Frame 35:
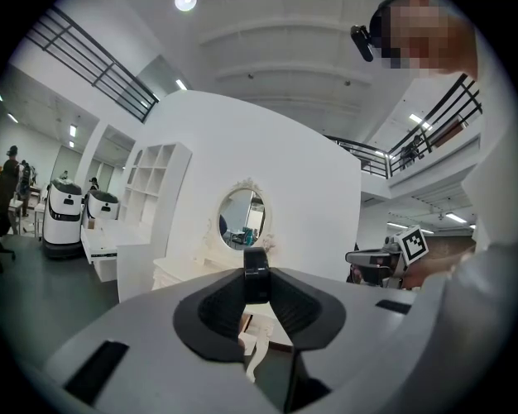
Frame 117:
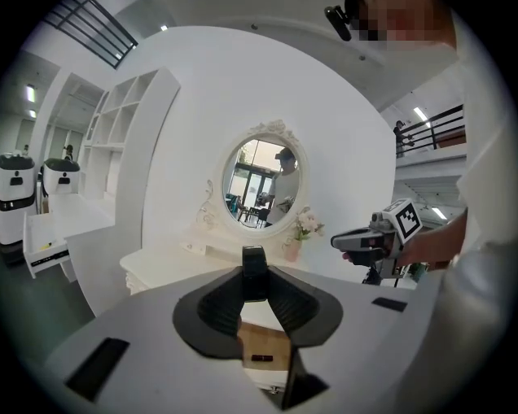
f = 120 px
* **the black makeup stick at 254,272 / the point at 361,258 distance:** 28 cm.
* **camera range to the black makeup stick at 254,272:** 10 cm.
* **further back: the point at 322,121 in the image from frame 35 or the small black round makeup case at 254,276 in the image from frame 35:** The point at 322,121 in the image from frame 35.
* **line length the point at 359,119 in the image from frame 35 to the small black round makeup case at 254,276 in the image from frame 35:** 636 cm.
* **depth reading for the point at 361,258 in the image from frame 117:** 22 cm.
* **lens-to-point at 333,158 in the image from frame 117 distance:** 68 cm.
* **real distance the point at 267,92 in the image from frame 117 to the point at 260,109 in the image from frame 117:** 16 cm.
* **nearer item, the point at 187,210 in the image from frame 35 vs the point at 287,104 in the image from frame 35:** The point at 187,210 in the image from frame 35.
